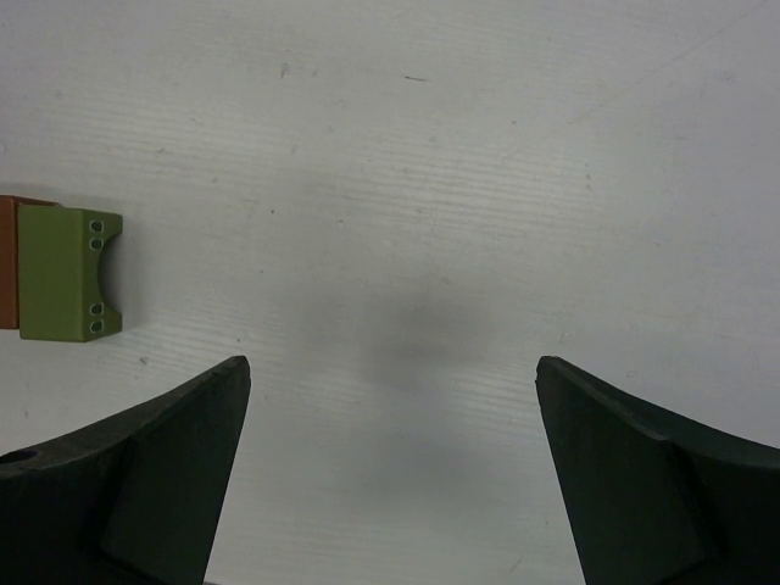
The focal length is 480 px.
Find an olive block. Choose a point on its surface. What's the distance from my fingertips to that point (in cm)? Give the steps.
Where the fingertips would meet: at (395, 358), depth ≈ 14.9 cm
Olive block: at (68, 273), depth ≈ 20.9 cm
Forward = object depth - fingertip depth = 20.9 - 14.9 = 6.0 cm
Right of the fingertips ≈ -14.5 cm
Down from the fingertips ≈ -3.0 cm
Total distance = sqrt(forward^2 + right^2 + down^2) = sqrt(6.0^2 + (-14.5)^2 + (-3.0)^2) = 16.0 cm
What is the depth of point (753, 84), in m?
0.224
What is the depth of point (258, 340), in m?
0.240
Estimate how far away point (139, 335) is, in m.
0.240
